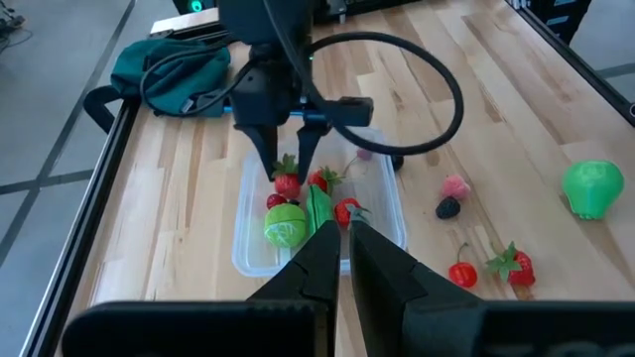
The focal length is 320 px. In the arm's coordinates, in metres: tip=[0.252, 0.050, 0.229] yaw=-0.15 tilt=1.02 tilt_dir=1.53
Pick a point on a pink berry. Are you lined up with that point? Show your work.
Pink berry: at (455, 185)
Where the gripper would land if lowered straight down: below the image
Gap right in the image ≈ 0.113 m
Gap up in the image ≈ 0.179 m
Image right, in the arm's axes = (cos(yaw), sin(yaw)) = (cos(-0.15), sin(-0.15)) = (0.989, -0.149)
Image up, in the arm's axes = (-sin(yaw), cos(yaw)) = (0.149, 0.989)
Move = gap right · image right + gap up · image up = 0.113 · (0.989, -0.149) + 0.179 · (0.149, 0.989) = (0.138, 0.160) m
New position = tip + move = (0.252, 0.050) + (0.138, 0.160) = (0.390, 0.210) m
Length of the move = √(0.138² + 0.160²) = 0.211 m
Lined up (within 0.02 m)? 0.211 ≥ 0.02, so no
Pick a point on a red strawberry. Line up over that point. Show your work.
Red strawberry: at (516, 267)
Where the gripper would land if lowered straight down: below the image
Gap right in the image ≈ 0.143 m
Gap up in the image ≈ 0.073 m
Image right, in the arm's axes = (cos(yaw), sin(yaw)) = (cos(-0.15), sin(-0.15)) = (0.989, -0.149)
Image up, in the arm's axes = (-sin(yaw), cos(yaw)) = (0.149, 0.989)
Move = gap right · image right + gap up · image up = 0.143 · (0.989, -0.149) + 0.073 · (0.149, 0.989) = (0.152, 0.051) m
New position = tip + move = (0.252, 0.050) + (0.152, 0.051) = (0.404, 0.101) m
Length of the move = √(0.152² + 0.051²) = 0.160 m
Lined up before the move (within 0.02 m)? 0.160 ≥ 0.02, so no
